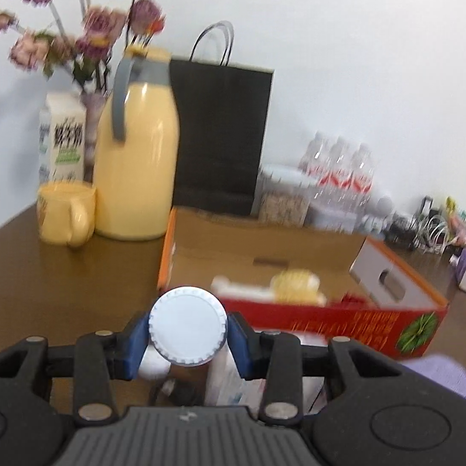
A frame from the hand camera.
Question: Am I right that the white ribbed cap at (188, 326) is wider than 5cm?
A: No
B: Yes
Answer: A

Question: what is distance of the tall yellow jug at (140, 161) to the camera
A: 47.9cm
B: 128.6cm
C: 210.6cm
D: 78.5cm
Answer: A

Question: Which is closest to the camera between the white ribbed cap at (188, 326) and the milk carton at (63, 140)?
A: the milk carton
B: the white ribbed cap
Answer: B

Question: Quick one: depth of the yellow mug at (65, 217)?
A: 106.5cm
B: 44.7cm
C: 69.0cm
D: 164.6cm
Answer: B

